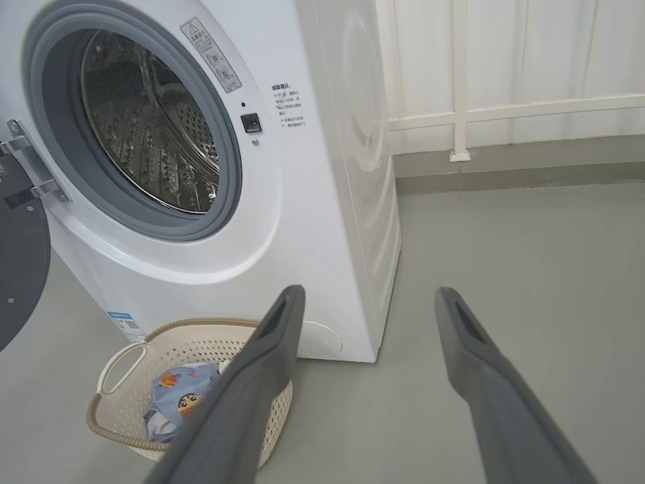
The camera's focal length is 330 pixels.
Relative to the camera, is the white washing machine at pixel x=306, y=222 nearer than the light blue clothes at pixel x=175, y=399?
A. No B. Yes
B
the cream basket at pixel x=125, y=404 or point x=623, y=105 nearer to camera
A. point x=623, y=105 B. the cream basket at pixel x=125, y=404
B
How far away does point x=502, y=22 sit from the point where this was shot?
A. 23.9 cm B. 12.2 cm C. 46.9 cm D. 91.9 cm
D
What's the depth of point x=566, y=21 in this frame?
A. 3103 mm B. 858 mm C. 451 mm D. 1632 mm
B
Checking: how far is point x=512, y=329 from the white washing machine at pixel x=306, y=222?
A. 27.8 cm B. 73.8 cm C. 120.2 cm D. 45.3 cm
D
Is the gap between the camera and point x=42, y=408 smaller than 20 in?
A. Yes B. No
B
